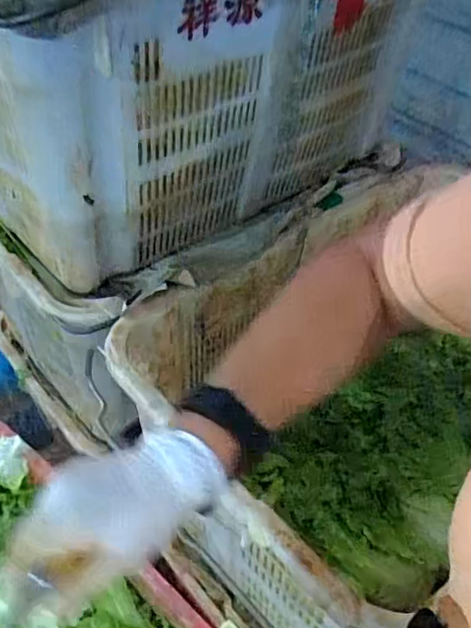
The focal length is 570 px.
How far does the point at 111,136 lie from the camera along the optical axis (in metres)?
0.61

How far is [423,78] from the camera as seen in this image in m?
1.22

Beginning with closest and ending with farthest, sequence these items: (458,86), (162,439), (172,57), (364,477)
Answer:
(162,439), (172,57), (364,477), (458,86)

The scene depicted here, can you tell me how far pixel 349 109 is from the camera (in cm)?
86.5

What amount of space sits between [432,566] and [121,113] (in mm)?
629

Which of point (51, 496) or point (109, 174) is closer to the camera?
point (51, 496)

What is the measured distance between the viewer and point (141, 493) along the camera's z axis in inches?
12.59

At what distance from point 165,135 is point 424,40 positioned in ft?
2.28

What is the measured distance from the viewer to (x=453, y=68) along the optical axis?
122.3 cm

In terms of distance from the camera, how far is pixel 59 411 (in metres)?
0.97

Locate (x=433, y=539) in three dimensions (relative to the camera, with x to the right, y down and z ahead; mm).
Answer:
(247, 284, 712)

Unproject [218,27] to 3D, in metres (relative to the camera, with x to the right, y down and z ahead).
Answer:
(-0.021, -0.280, 0.608)

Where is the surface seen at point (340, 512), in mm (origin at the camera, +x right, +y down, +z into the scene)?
(127, 243, 685)

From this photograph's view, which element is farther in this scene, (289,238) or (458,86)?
(458,86)

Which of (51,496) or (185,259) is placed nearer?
(51,496)

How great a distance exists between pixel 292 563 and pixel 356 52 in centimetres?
64.9

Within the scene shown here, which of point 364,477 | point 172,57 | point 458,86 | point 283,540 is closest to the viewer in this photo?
point 283,540

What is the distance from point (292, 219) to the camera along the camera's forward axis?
0.81 meters

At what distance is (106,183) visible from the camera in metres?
0.65

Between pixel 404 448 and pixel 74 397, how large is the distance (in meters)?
0.51

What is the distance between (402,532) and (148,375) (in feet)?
1.23

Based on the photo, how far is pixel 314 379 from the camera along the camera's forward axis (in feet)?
1.34

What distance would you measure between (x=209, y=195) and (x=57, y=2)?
324 millimetres
